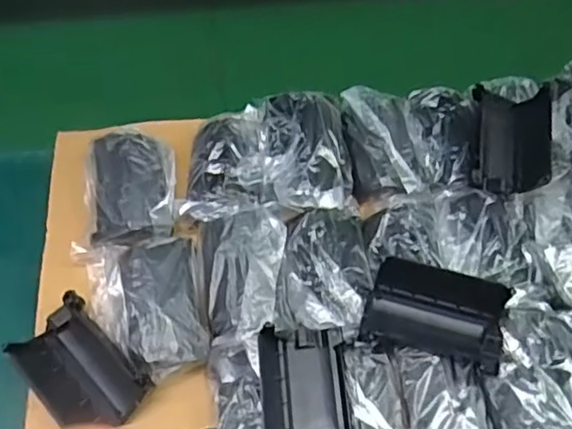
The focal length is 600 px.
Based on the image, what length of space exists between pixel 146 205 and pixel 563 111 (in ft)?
0.899

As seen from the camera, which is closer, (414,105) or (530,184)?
(530,184)

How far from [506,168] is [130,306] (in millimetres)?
238

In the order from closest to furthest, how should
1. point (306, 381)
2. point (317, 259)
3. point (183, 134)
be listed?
point (306, 381)
point (317, 259)
point (183, 134)

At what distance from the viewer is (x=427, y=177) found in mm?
375

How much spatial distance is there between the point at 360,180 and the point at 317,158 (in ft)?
0.120

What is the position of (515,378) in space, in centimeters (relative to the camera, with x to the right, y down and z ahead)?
(11.8, 8.5, 31.2)

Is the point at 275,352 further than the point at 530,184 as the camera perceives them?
No

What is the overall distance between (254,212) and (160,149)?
0.075 meters

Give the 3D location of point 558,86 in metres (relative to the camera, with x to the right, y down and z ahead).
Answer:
(0.187, -0.088, 0.416)

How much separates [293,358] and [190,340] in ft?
0.179

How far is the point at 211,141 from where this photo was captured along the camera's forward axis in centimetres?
37.1

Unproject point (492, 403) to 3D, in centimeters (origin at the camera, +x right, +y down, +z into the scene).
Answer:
(10.7, 9.8, 31.3)

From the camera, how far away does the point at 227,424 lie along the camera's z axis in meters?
0.292

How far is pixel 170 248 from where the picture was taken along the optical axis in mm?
339

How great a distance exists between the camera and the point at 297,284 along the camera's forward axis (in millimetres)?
331

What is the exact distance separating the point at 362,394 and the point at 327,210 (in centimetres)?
10.6

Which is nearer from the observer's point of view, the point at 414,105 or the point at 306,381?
the point at 306,381

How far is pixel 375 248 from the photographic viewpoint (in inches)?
13.79

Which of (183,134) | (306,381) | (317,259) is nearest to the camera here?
(306,381)

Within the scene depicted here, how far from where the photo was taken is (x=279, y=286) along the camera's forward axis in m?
0.331

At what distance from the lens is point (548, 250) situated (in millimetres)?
344

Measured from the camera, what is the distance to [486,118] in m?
0.386
